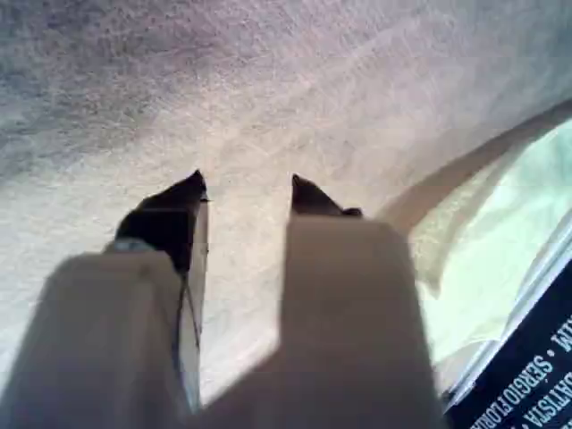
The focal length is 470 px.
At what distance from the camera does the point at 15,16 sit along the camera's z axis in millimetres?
54

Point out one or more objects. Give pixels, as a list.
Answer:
- cloth (500, 242)
